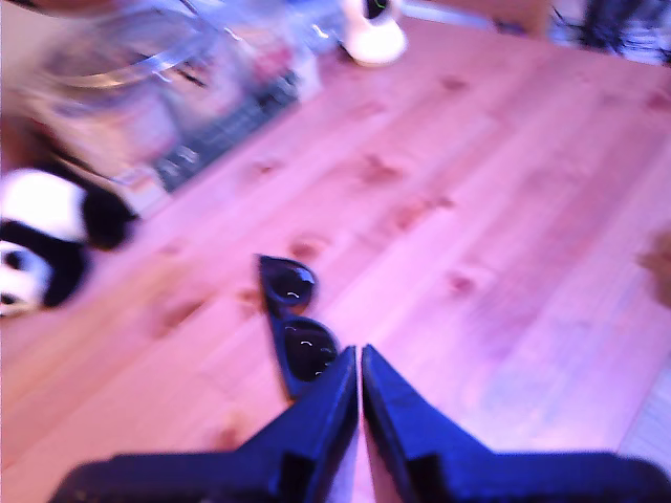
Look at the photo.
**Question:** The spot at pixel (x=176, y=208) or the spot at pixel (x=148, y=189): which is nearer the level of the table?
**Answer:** spot at pixel (x=176, y=208)

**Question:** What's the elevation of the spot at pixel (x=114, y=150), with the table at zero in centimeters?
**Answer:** 8.0

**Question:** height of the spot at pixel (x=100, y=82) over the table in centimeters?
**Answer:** 12.5

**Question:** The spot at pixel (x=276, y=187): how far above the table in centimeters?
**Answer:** 0.0

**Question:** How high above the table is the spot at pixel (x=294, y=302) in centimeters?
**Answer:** 2.1

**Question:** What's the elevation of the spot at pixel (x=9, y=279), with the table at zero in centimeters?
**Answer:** 4.4

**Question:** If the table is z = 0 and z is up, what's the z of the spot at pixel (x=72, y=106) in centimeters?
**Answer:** 12.1

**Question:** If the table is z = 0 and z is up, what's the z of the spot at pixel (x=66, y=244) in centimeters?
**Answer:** 2.7

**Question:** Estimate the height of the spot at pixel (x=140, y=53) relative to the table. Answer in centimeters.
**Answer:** 12.2

